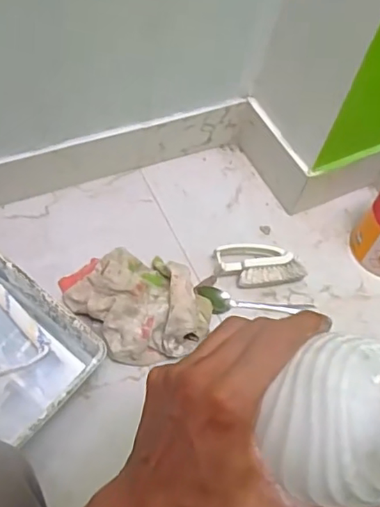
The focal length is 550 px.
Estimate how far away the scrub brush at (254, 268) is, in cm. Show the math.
Edge pixels: (214, 269), (305, 269)
Actual size across the line of sight ≈ 13.1 cm
Size in pixels = 305 - 214 = 91 px
Depth = focal length · actual size / size in pixels = 550 · 13.1 / 91 = 79.2 cm
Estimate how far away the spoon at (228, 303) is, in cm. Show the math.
Edge pixels: (196, 287), (315, 309)
Actual size across the line of sight ≈ 16.9 cm
Size in pixels = √((315 - 196)² + (309 - 287)²) = 121 px
Depth = focal length · actual size / size in pixels = 550 · 16.9 / 121 = 76.8 cm
